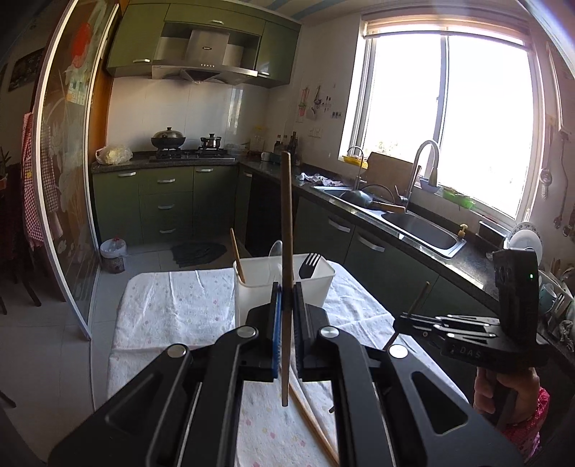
Query: Could you check which is nearer to the camera, the spot at pixel (162,332) or the spot at pixel (383,63)?
Result: I'd say the spot at pixel (162,332).
Query: Could you check which is nearer to the camera, the spot at pixel (462,252) or the spot at pixel (238,87)?
Result: I'd say the spot at pixel (462,252).
Query: Could you check which is nearer to the camera, the spot at pixel (209,315) or the spot at pixel (120,221)?
Result: I'd say the spot at pixel (209,315).
Query: Camera-to-spot at pixel (328,160) range?
Result: About 6 feet from the camera.
Query: distance from the spot at pixel (162,332) to the spot at pixel (383,63)?
Result: That's roughly 7 feet.
Query: Find the real distance, not the image one, between the spot at pixel (209,315) and the spot at pixel (238,87).
Result: It comes to 8 feet.
Query: Next, the distance between the spot at pixel (462,252) and the spot at pixel (120,221).
Result: Close to 7 feet.
